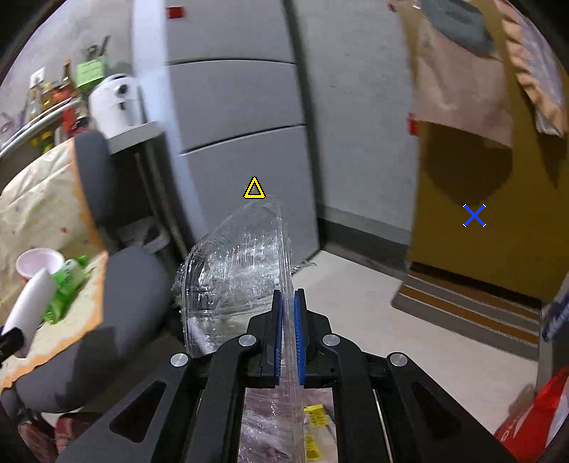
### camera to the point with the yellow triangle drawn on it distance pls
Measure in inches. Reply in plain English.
Its depth is about 27.7 in.

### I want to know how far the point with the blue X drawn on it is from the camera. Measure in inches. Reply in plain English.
Its depth is about 20.3 in.

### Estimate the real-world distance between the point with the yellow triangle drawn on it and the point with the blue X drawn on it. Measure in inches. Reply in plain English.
I'd say 29.6 in.

